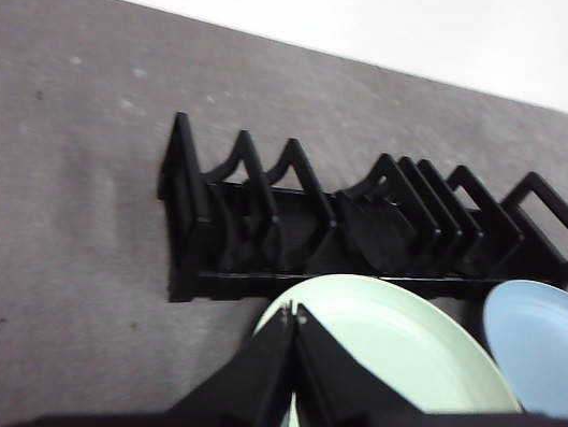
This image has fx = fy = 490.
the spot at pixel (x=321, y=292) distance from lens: 363 mm
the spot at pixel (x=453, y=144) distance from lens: 703 mm
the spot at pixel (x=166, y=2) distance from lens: 681 mm
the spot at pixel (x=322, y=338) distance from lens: 107 mm
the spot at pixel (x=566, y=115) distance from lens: 1023 mm
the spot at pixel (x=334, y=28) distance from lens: 773 mm
